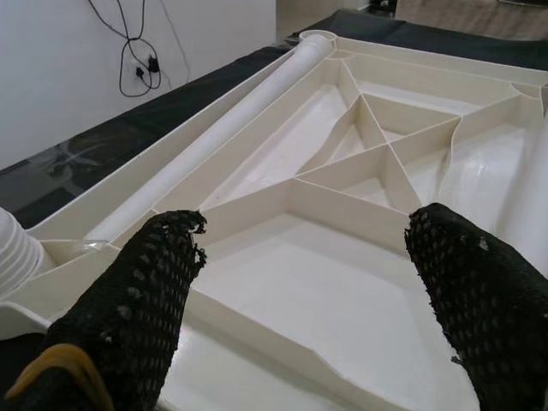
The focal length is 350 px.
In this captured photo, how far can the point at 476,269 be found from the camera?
2.86 inches

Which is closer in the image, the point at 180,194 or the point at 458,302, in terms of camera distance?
the point at 458,302

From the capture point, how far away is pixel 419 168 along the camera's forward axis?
261 mm

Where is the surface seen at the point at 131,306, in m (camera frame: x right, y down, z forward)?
(-0.027, 0.020, 0.063)

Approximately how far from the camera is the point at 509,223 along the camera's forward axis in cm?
19.9

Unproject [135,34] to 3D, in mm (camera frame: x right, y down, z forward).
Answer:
(-366, -424, 880)

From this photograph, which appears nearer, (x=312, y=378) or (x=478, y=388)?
(x=478, y=388)

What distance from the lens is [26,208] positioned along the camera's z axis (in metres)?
0.276

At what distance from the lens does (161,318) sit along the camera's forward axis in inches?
2.84

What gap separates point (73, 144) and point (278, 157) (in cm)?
22.8

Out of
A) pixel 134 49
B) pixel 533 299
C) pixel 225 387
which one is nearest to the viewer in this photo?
pixel 533 299

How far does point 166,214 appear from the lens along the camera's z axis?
0.094 metres

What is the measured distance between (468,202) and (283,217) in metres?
0.127

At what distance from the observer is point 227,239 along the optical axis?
0.213 metres

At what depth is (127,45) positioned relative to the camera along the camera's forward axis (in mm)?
876

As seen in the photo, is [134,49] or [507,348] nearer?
[507,348]

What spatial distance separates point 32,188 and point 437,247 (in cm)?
33.4

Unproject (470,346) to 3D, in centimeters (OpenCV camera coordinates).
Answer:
(4.1, 3.1, 7.3)

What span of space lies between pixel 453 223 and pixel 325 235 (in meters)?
0.136

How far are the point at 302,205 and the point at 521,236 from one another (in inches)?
4.81

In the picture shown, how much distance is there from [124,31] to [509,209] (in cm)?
93.3

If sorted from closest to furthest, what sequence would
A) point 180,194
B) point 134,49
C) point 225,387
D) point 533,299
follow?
point 533,299, point 225,387, point 180,194, point 134,49

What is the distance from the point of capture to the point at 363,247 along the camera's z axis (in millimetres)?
210
